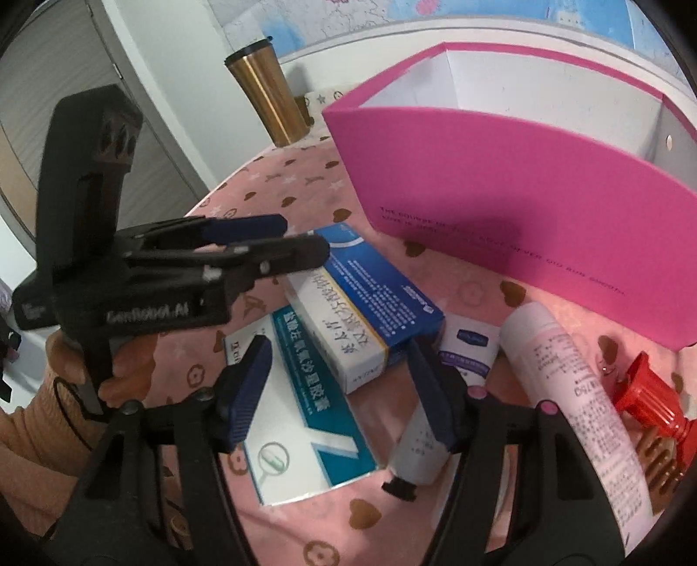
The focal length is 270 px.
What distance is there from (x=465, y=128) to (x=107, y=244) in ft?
0.618

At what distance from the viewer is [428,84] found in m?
0.216

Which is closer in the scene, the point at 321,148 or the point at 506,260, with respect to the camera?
the point at 506,260

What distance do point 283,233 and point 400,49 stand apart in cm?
33.8

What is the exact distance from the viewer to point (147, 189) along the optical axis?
1.022 metres

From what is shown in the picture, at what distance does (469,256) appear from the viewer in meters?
0.163

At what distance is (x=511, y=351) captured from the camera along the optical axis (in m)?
0.105

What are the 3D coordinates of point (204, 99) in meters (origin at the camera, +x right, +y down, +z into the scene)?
(-0.481, -0.626, 0.729)

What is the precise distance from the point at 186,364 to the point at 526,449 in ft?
0.757

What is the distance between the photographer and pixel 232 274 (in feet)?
0.323

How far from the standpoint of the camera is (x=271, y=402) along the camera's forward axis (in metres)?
0.132

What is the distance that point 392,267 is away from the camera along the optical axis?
0.508ft

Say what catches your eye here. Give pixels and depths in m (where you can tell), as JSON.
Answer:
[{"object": "flat teal-and-white carton", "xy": [304, 413], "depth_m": 0.124}, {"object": "red brush", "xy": [654, 400]}, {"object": "small white tube", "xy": [435, 435], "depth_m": 0.072}, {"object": "pale pink tube", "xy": [571, 400]}, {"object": "blue-and-white medicine carton", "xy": [361, 300], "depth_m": 0.137}]

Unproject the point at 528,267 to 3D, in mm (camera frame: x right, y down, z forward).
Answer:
(114, -3, 131)

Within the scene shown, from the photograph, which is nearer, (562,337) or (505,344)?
(562,337)

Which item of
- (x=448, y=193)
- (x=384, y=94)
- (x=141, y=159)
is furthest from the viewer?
(x=141, y=159)

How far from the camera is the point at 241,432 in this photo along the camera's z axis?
68mm

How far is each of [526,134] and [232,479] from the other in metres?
0.236
